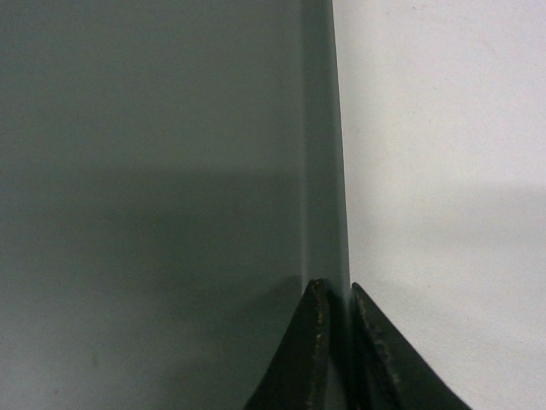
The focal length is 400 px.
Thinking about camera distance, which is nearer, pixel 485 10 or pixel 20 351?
pixel 20 351

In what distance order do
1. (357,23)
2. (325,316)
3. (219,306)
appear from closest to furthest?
1. (325,316)
2. (219,306)
3. (357,23)

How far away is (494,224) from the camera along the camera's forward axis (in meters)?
0.120

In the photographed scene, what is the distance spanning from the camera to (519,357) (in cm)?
10.8

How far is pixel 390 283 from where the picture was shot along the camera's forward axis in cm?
11.2

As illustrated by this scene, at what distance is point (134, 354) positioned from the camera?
0.336ft

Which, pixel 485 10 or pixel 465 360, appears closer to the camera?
pixel 465 360

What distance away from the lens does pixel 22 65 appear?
0.127 meters

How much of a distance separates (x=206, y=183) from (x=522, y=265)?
0.100 metres

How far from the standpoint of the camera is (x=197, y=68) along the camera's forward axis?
0.137 meters

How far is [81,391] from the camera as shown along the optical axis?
99 millimetres

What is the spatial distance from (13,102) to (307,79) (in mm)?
90

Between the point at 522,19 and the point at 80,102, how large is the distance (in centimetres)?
16.1

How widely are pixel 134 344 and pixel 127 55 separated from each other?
0.088m

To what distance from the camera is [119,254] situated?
0.110m

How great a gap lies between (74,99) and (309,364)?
110mm

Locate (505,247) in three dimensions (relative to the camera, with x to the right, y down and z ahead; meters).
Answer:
(0.071, 0.013, 0.117)

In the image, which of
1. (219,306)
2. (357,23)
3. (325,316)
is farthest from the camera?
(357,23)

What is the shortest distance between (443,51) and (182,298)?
0.121 meters

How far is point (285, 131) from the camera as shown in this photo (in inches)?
5.03

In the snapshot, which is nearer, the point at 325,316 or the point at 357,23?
the point at 325,316

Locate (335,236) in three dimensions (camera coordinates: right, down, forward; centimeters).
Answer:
(1.8, 0.9, 11.1)

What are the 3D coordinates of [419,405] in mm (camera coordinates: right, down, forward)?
(24, 32, 62)
